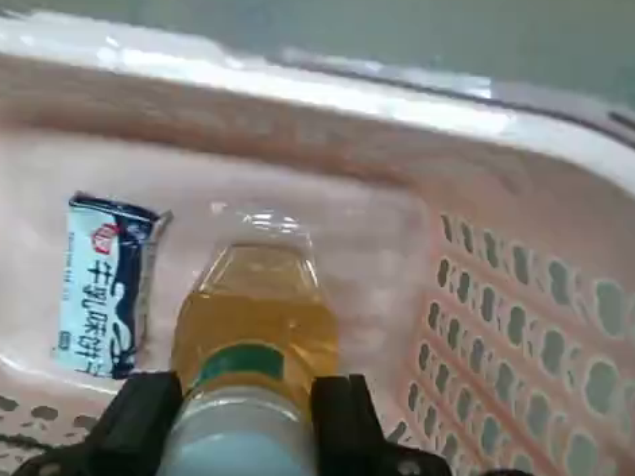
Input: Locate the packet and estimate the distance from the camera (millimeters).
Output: column 103, row 290, 252 mm
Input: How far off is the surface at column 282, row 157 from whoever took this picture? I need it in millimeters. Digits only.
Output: 261
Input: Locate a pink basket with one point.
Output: column 549, row 349
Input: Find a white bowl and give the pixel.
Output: White bowl not found.
